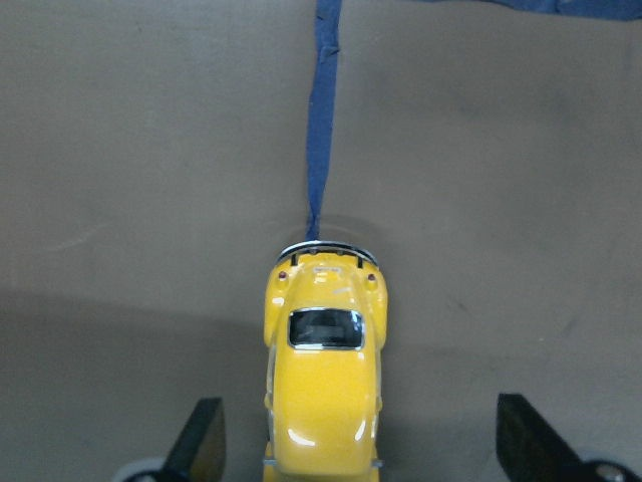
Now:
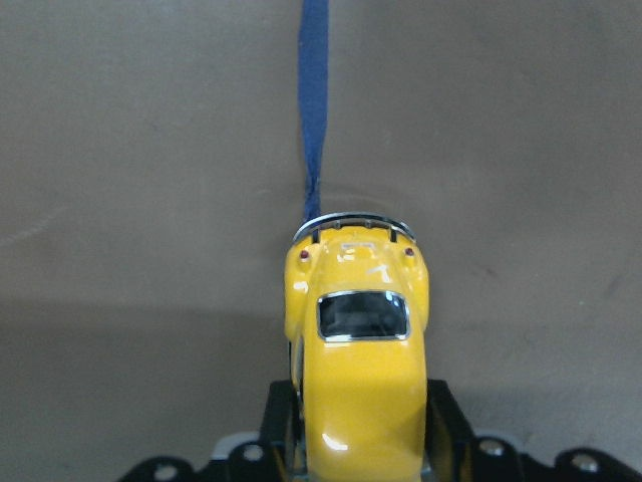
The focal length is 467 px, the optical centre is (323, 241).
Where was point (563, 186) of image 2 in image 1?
[528, 236]
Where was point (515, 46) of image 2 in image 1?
[491, 117]
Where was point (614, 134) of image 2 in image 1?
[574, 195]
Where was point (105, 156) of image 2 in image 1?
[144, 184]
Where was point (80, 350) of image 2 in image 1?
[106, 344]
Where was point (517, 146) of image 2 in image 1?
[489, 199]
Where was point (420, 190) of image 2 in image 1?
[404, 231]
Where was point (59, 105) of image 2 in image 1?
[110, 140]
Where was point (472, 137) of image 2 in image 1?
[451, 189]
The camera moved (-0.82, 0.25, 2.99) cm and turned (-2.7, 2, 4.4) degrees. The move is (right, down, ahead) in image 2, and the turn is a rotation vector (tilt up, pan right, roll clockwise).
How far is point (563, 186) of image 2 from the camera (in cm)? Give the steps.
Match in image 1: (528, 236)
Lens distortion: small
With the camera's turn undone = (528, 236) rotated by (2.7, -2, -4.4) degrees = (508, 199)
Disparity in x = 508 - 563 = -55 px
Pixels from centre = 508 - 323 = 185 px
Depth = (focal length * move right - pixels from centre * move ahead) / disparity = (467 * (-0.82) - 185 * 2.99) / (-55) = (-382.94 - 553.15) / (-55) = -936.09 / (-55) = 17.0 cm
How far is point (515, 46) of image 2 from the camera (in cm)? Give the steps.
Match in image 1: (491, 117)
Lens distortion: small
With the camera's turn undone = (491, 117) rotated by (2.7, -2, -4.4) degrees = (464, 83)
Disparity in x = 464 - 515 = -51 px
Pixels from centre = 464 - 323 = 141 px
Depth = (focal length * move right - pixels from centre * move ahead) / disparity = (467 * (-0.82) - 141 * 2.99) / (-51) = (-382.94 - 421.59) / (-51) = -804.53 / (-51) = 15.8 cm
